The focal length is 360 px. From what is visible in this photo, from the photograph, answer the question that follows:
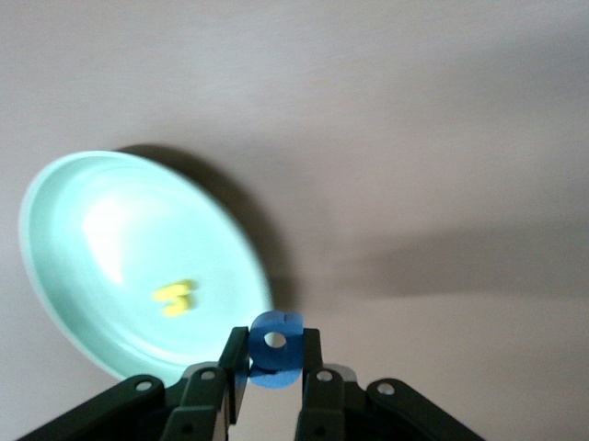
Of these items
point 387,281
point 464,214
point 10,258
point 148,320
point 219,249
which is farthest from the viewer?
point 10,258

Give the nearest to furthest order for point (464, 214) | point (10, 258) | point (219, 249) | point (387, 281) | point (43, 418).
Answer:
point (464, 214) → point (387, 281) → point (219, 249) → point (10, 258) → point (43, 418)

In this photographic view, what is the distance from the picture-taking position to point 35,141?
0.26 metres

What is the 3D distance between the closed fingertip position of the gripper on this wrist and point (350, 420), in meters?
0.06

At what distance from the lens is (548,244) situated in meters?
0.18

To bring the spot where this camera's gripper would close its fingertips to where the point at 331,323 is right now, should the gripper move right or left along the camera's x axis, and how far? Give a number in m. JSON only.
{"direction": "right", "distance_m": 0.034}

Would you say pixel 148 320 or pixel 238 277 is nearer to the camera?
pixel 238 277

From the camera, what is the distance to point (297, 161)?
20.6cm

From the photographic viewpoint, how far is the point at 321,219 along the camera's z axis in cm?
21.6

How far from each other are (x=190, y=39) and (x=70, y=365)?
34.0 cm

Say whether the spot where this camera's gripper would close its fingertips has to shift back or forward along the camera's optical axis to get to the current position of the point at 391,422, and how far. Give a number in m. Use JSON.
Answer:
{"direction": "back", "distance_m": 0.064}

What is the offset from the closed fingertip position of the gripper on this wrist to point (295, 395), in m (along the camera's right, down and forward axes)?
(0.009, 0.072, 0.114)

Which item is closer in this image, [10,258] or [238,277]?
[238,277]

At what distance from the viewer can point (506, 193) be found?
0.592ft

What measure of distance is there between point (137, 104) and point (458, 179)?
19.5 centimetres

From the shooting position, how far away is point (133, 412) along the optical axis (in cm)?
10.2

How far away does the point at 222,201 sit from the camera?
0.23 m

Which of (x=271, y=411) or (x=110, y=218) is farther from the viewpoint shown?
(x=271, y=411)

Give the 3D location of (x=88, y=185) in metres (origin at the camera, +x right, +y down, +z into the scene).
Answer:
(-0.146, -0.028, 0.248)

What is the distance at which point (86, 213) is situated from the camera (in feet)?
0.87

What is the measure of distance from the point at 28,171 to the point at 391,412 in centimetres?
30.6

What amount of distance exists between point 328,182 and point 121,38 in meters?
0.15

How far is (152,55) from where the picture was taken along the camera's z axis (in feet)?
0.68

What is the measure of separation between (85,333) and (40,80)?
0.648 feet

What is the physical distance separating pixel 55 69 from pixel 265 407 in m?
0.29

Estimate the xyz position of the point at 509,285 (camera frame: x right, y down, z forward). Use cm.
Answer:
(11.8, 3.4, 19.8)

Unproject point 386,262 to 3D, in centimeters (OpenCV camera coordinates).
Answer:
(5.4, 2.3, 21.4)
